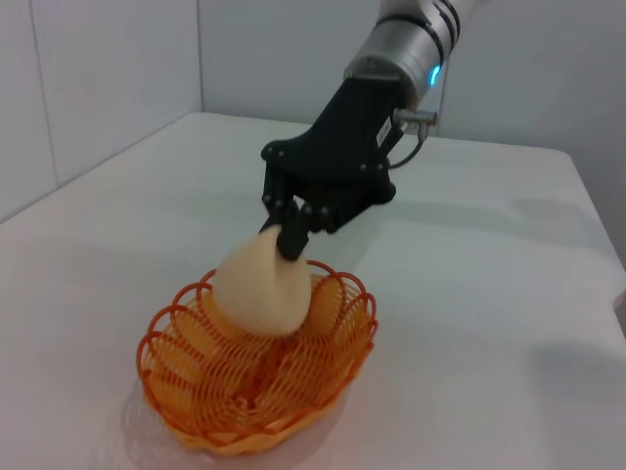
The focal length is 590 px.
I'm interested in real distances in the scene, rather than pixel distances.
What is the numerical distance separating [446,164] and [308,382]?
475mm

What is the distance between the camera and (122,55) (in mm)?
692

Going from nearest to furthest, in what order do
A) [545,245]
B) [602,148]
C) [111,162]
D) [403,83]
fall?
1. [403,83]
2. [545,245]
3. [111,162]
4. [602,148]

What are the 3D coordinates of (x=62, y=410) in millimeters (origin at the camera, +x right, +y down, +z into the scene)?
(-139, 98, 342)

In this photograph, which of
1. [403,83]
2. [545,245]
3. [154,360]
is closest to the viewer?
[154,360]

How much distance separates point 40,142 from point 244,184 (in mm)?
207

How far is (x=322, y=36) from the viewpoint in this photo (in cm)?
83.1

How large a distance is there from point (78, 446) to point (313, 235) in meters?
0.293

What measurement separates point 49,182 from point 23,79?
0.344 feet

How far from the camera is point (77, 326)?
0.414m

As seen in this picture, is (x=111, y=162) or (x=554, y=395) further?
(x=111, y=162)

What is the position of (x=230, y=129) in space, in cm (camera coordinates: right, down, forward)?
(-10.8, -15.3, 84.6)

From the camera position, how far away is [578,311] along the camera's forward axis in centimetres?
46.3

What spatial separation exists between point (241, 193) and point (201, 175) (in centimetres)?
6.6

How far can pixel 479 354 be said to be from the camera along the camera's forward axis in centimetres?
40.8

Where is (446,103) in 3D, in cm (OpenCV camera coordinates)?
(19.8, -19.1, 84.9)

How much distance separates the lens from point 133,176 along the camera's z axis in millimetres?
665

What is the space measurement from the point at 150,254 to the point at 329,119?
0.221 m

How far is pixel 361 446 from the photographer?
32.9 centimetres

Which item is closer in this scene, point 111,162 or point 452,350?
point 452,350

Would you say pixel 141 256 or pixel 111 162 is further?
pixel 111 162

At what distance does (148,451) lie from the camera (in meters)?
0.318

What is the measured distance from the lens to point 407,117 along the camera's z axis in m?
0.390
